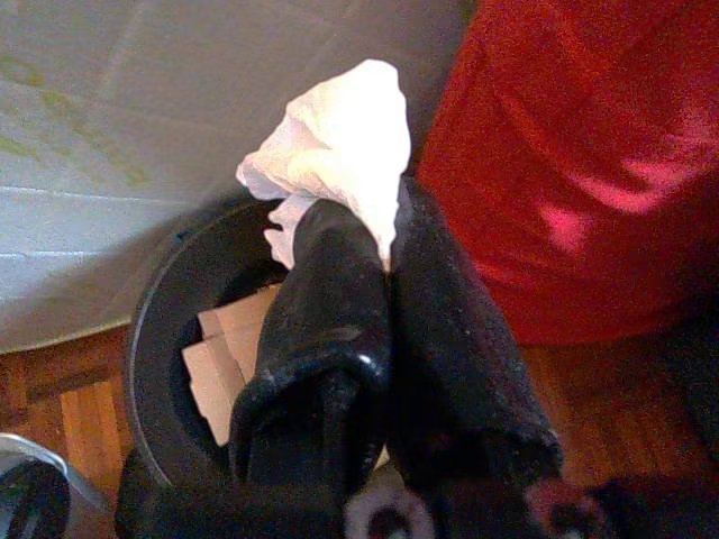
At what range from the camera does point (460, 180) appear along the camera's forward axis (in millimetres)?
254

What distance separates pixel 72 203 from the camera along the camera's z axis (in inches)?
12.87

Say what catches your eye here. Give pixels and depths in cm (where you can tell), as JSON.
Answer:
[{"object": "crumpled white tissue", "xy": [337, 146]}, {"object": "black bin", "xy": [170, 309], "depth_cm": 40.8}]

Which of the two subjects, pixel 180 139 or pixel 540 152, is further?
pixel 180 139

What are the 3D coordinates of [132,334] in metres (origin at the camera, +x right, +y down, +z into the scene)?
(-0.183, 0.055, 0.373)

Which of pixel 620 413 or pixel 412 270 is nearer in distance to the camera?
pixel 412 270

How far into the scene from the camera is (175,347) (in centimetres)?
42.1

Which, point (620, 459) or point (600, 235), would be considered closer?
point (600, 235)

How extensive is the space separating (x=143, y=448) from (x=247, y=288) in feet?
0.59

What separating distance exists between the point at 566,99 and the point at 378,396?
0.507 ft

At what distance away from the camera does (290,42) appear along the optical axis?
0.25 meters

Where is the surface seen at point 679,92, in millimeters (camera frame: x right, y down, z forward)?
(106, -57, 146)

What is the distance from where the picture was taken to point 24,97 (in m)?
0.23

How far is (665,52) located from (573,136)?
0.156 ft

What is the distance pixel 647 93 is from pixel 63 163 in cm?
31.2

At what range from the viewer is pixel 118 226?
375 mm

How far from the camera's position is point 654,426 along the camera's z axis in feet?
1.91

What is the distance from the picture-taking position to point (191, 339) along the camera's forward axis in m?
0.44
